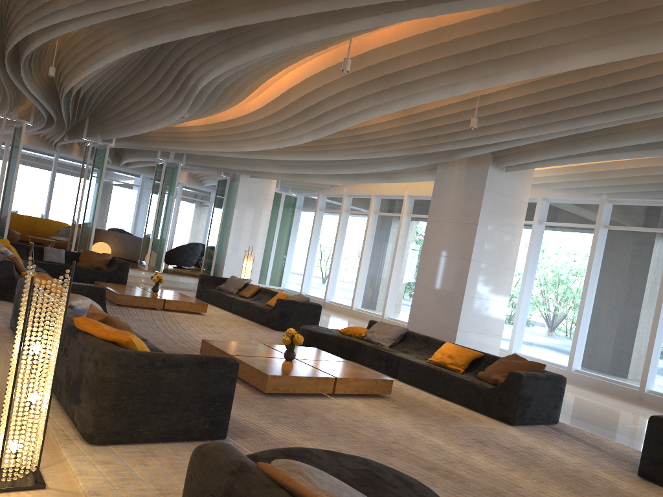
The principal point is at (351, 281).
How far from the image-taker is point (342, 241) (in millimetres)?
17407

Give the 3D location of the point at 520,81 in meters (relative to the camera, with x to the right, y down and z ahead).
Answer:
(2.05, -2.41, 6.94)

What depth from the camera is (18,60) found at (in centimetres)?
1001

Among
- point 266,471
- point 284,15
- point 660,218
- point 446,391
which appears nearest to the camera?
point 266,471

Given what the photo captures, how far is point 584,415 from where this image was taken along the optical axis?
25.2 feet

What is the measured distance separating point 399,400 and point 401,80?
3.81 metres

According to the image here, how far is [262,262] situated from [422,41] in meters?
13.3

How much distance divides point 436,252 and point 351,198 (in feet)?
23.6

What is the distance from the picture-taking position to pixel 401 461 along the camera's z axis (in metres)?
4.28

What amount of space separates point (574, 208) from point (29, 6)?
965cm

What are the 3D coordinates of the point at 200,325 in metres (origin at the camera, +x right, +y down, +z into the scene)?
(-2.42, 0.70, 9.20)

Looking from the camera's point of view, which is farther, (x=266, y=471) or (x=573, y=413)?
(x=573, y=413)

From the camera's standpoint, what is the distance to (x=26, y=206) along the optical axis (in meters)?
20.9

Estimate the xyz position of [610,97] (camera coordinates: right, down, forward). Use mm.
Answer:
(2784, -1978, 6160)

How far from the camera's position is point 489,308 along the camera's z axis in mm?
10351

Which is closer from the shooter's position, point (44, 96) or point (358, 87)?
point (358, 87)

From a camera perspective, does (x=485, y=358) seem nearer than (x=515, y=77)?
No

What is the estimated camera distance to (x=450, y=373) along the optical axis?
274 inches

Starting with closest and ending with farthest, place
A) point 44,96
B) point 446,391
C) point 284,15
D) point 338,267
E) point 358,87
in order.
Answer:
point 284,15, point 446,391, point 358,87, point 44,96, point 338,267

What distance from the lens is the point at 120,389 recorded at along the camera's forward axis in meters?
3.51

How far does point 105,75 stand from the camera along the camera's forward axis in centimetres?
987

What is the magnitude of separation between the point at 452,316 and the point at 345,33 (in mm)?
5839

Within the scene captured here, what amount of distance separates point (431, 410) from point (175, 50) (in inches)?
244
